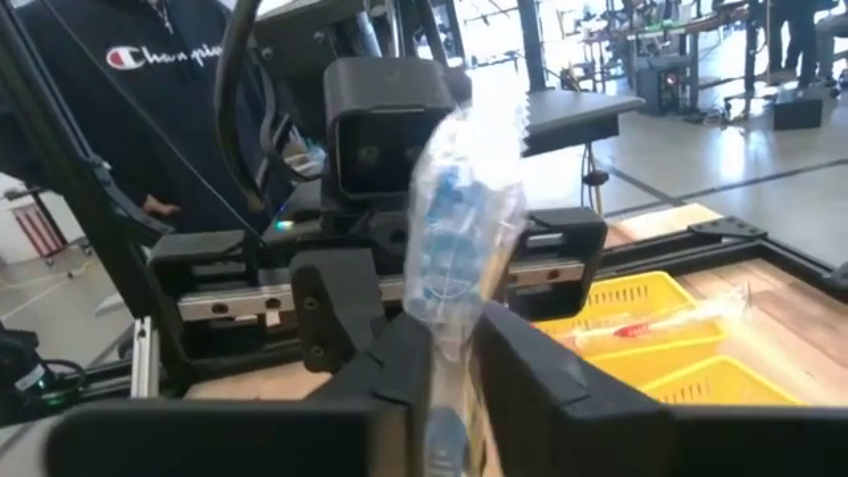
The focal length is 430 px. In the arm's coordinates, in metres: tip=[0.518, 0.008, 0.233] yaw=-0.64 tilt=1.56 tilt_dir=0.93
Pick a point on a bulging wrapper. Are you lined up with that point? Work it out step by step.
Bulging wrapper: pixel (463, 199)
Going straight down, the gripper lands: below the picture
Gap right in the picture ≈ 0.006 m
Gap up in the picture ≈ -0.011 m (measured parallel to the ground, though from here the point appears above the landing spot)
Picture right, in the arm's axes = (cos(yaw), sin(yaw)) = (cos(-0.64), sin(-0.64)) = (0.802, -0.597)
Picture up, in the arm's axes = (-sin(yaw), cos(yaw)) = (0.597, 0.802)
Move = gap right · picture right + gap up · picture up = 0.006 · (0.802, -0.597) + (-0.011) · (0.597, 0.802) = (-0.002, -0.012) m
Goal = tip + move = (0.518, 0.008) + (-0.002, -0.012) = (0.516, -0.004) m
Length of the move = √((-0.002)² + (-0.012)²) = 0.012 m
Lined up (within 0.02 m)? 0.012 < 0.02, so yes
